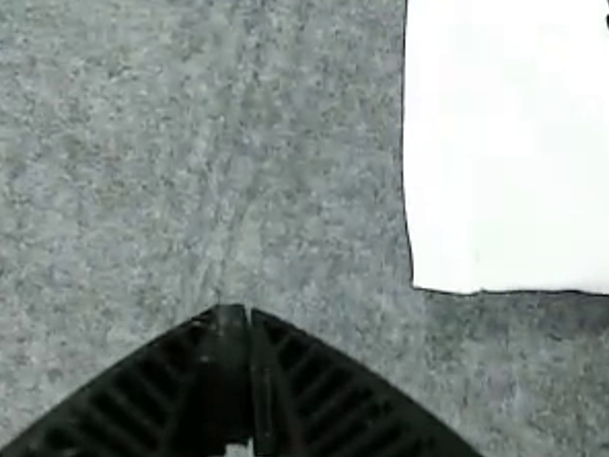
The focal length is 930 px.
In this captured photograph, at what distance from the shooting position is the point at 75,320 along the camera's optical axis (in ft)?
0.970

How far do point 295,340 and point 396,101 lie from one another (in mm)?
185

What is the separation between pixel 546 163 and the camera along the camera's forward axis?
269 millimetres

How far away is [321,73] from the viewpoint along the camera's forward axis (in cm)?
30.2

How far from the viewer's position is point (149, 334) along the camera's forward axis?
0.292 m

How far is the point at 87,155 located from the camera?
1.001ft

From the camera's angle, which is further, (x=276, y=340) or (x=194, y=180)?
(x=194, y=180)

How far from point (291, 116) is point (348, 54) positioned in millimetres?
28

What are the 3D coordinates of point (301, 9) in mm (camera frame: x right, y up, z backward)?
(-1, 73, -307)

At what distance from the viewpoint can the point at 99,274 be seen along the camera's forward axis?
0.297 m

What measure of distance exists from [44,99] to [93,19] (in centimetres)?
3.2

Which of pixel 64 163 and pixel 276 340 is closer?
pixel 276 340

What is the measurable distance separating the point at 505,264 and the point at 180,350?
161 millimetres

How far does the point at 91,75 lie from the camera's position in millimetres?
310

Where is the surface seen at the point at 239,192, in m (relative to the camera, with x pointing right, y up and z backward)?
(-0.021, 0.011, -0.297)

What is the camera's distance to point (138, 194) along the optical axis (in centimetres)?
30.1

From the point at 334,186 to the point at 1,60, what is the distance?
123 mm

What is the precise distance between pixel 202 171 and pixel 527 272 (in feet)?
0.348

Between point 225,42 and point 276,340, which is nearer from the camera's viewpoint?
point 276,340

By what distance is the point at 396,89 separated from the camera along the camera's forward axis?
0.298 m

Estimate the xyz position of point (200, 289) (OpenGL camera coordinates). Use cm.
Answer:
(-3.2, -1.9, -29.3)
